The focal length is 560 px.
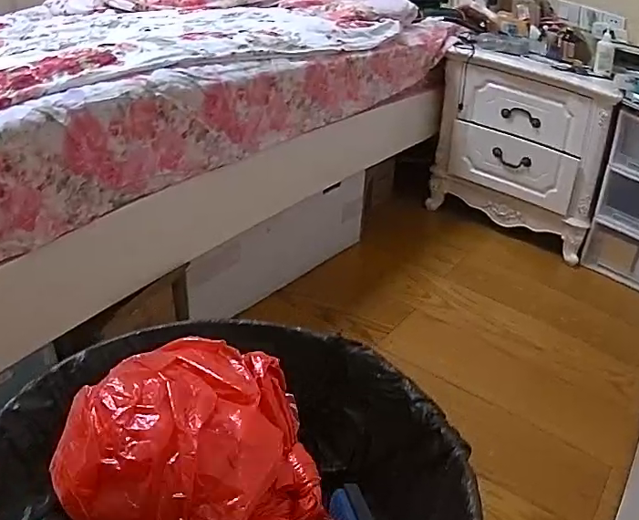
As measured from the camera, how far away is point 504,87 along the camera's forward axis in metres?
1.570

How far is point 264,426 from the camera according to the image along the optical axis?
9.5 centimetres

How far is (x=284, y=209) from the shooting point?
1303mm

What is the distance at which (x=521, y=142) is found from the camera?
5.265 feet

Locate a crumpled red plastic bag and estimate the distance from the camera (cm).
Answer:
(200,475), 8.3 cm

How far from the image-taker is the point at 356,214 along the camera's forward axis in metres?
1.594

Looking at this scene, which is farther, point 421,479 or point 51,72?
point 51,72

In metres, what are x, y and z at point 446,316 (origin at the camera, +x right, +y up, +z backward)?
(0.316, -0.131, -1.371)

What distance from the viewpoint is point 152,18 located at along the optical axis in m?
1.338

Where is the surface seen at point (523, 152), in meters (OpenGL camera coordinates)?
(0.621, 0.339, -1.616)

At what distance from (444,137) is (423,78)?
238 mm

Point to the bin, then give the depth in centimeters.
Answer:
[446, 466], 28.3 centimeters

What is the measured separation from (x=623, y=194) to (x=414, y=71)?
71.9 centimetres

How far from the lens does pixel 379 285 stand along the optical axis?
146.8 centimetres

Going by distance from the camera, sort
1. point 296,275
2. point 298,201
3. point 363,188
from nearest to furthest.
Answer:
point 298,201 → point 296,275 → point 363,188

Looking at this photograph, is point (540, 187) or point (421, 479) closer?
point (421, 479)

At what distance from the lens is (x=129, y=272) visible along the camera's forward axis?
0.930 m

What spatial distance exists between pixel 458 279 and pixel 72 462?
1508 millimetres

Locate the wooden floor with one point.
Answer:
(519, 357)

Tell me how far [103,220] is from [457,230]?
1.212 m
